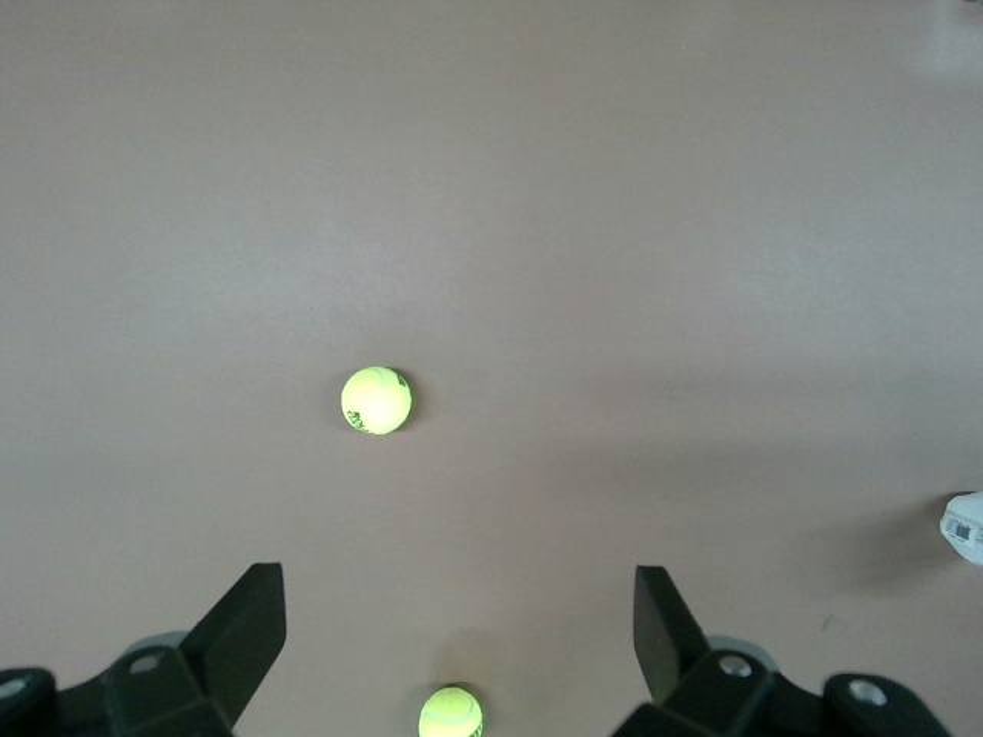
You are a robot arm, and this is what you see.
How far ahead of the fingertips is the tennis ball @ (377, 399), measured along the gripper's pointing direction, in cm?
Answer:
42.0 centimeters or so.
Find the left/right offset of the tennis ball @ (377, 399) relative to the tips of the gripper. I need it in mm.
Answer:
Just about 107 millimeters to the left.
